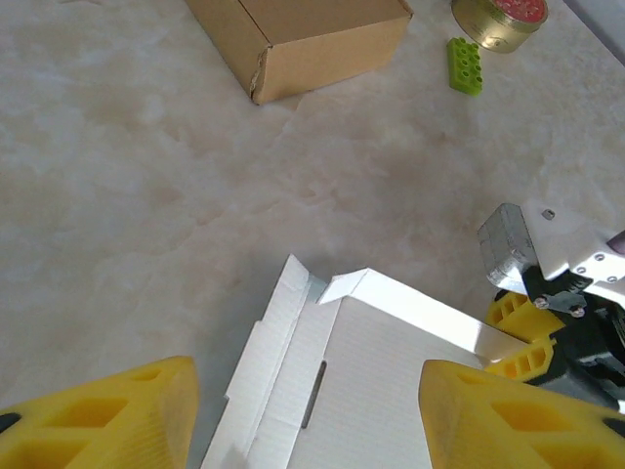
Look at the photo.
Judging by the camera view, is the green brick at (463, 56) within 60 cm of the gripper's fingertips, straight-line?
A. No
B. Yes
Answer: B
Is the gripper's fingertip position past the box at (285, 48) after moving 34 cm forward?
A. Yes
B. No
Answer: A
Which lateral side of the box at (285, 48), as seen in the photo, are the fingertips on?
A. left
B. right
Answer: B
